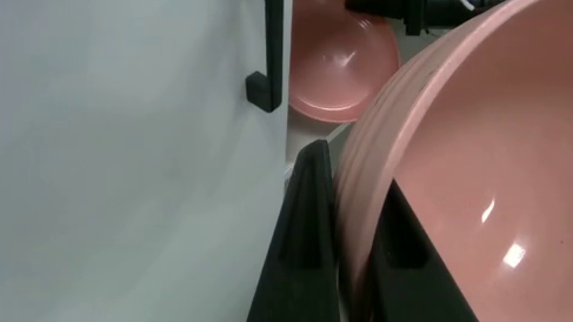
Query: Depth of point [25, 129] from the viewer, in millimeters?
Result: 154 mm
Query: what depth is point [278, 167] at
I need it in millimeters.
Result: 347 mm
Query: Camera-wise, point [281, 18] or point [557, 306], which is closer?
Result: point [557, 306]
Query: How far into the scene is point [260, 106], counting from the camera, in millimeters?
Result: 251 mm
